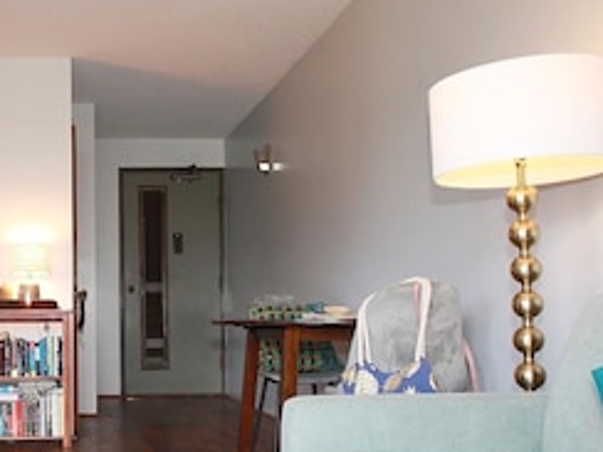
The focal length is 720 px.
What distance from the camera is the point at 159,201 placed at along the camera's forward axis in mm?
6967

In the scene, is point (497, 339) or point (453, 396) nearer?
point (453, 396)

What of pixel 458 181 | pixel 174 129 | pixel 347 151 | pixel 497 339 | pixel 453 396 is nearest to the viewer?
pixel 453 396

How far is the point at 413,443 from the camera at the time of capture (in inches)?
67.6

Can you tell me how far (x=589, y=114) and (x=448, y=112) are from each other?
315mm

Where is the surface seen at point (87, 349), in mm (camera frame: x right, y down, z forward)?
(-1659, 955, 5383)

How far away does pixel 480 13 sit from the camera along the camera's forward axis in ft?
9.76

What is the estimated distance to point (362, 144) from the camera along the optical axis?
157 inches

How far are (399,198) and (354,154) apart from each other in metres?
0.64

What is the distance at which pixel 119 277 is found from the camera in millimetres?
6519

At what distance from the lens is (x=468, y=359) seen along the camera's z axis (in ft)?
8.21

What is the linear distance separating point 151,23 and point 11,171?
4.12 ft

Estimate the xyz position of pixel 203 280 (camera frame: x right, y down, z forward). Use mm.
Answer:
(-960, 528, 6988)

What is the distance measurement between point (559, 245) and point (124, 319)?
4.96 metres

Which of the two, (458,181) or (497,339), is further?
(497,339)

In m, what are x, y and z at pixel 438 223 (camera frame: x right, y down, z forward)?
(0.52, 0.01, 3.17)

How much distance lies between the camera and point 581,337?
5.81 ft

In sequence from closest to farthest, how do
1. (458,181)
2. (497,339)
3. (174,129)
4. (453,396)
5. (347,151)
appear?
(453,396) < (458,181) < (497,339) < (347,151) < (174,129)

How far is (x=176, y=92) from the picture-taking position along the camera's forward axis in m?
5.59

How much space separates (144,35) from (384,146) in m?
1.67

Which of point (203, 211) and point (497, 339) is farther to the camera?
point (203, 211)

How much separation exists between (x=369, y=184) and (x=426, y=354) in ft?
5.10

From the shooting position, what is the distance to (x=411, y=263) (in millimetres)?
3383
